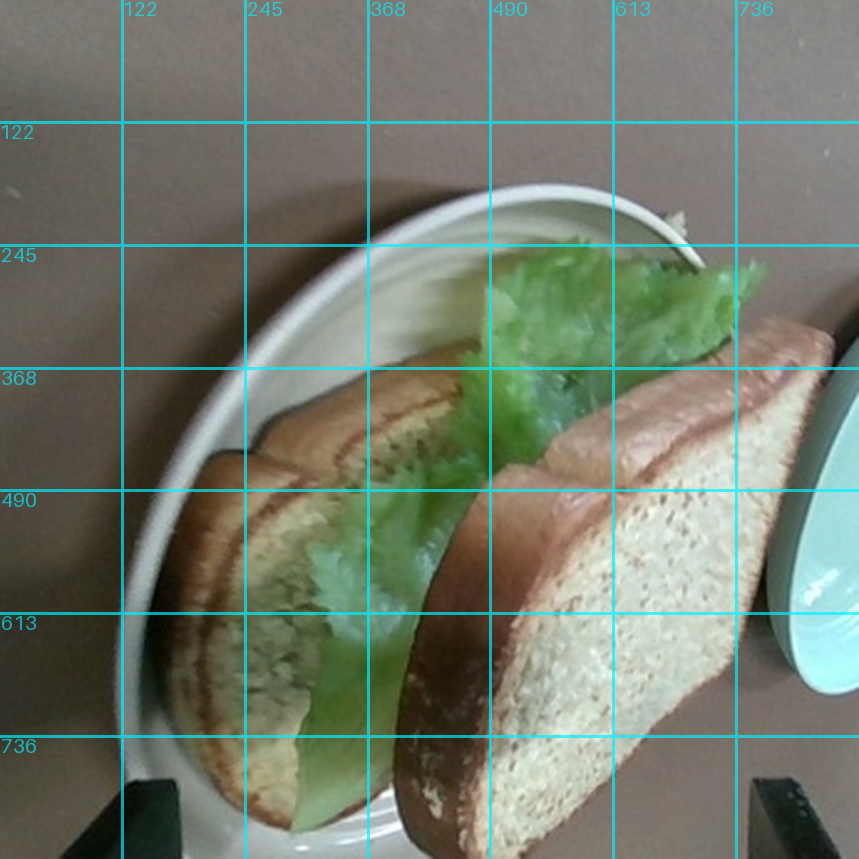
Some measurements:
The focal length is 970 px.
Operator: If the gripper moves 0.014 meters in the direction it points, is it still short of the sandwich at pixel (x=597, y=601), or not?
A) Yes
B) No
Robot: A
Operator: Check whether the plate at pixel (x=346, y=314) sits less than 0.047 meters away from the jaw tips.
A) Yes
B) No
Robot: B
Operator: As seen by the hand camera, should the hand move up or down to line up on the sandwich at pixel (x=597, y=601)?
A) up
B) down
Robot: A
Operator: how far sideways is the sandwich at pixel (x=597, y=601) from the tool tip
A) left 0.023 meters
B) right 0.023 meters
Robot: B
